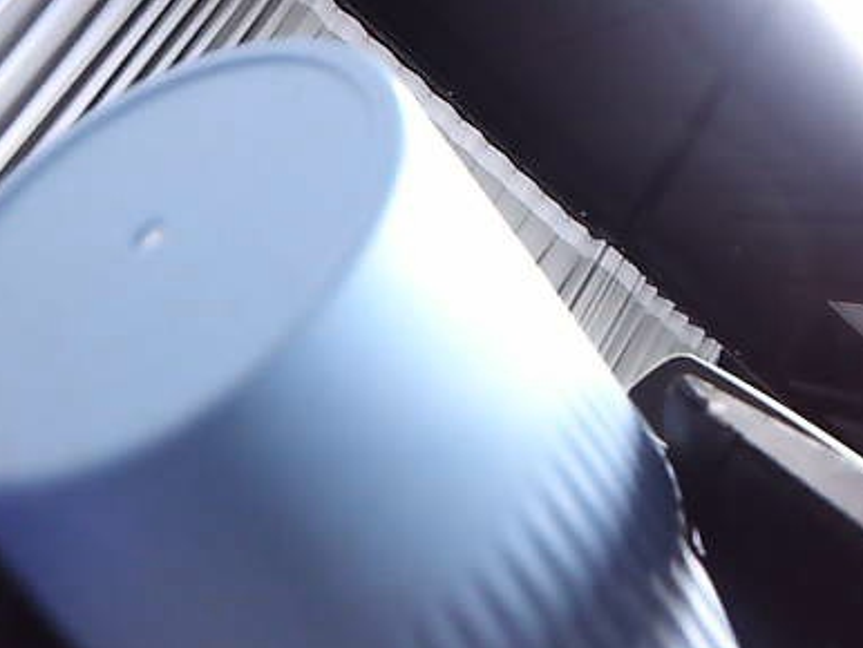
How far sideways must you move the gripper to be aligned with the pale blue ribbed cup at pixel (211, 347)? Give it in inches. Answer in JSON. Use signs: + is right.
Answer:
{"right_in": -0.5}
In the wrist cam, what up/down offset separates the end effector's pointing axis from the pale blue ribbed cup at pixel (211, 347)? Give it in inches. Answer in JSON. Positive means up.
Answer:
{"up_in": 1.2}
